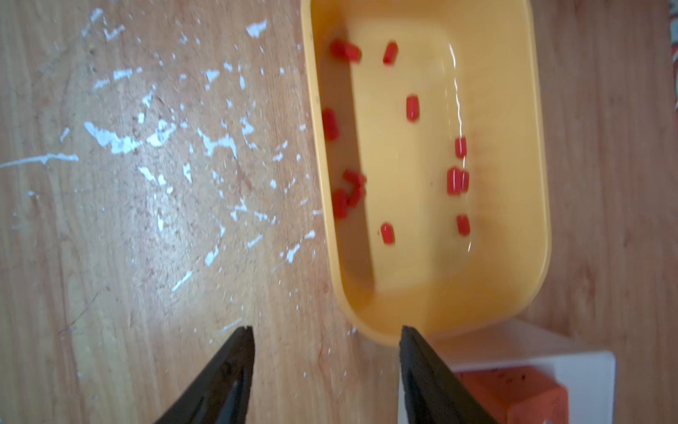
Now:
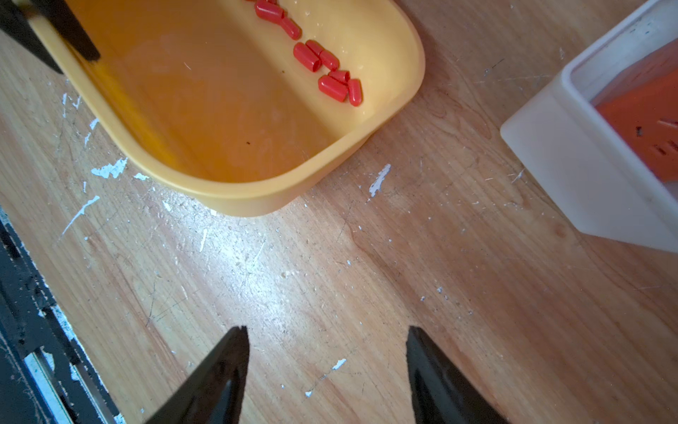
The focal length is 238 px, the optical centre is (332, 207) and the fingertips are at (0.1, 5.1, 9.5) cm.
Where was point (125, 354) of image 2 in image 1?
[12, 351]
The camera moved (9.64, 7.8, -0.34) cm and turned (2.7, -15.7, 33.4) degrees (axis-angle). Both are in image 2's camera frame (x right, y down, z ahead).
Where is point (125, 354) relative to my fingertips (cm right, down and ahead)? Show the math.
Match in image 1: (12, 351)
Lens distortion: small
Without the rotation = (12, 351) rotated by (-2.7, 15.7, -33.4) degrees = (238, 444)
Disparity in x = 238 − 125 = 113 px
Pixels from centre = 238 − 332 = -94 px
Depth = (focal length × move right − pixels from centre × move ahead) / disparity = (238 × 9.64 − (-94) × (-0.34)) / 113 = (2294.32 − 31.96) / 113 = 2262.36 / 113 = 20.0 cm
Right of the camera ≈ -17.4 cm
Down from the camera ≈ 11.6 cm
Offset = (right, down, depth) − fingertips = (-17.4, 11.6, 20.0) − (0.1, 5.1, 9.5) = (-17.5, 6.5, 10.5) cm
Between the fingers? no
